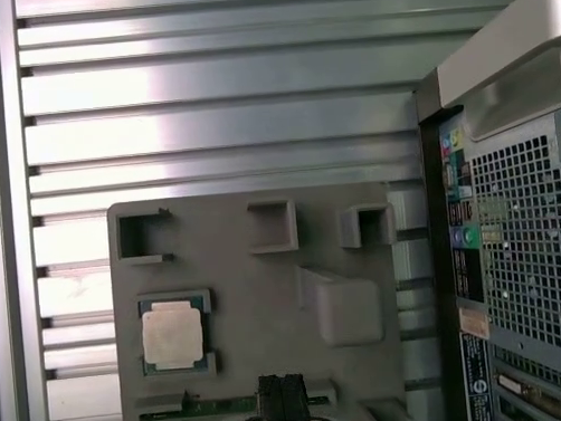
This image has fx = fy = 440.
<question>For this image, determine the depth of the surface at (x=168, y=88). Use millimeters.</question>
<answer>349</answer>
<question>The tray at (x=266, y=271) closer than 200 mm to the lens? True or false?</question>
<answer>false</answer>
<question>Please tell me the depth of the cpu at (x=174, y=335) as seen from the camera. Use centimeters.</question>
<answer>31.7</answer>
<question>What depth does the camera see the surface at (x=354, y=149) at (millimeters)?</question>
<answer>361</answer>
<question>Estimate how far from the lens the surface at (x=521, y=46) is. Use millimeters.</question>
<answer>224</answer>
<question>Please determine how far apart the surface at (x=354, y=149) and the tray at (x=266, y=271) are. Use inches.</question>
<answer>4.8</answer>
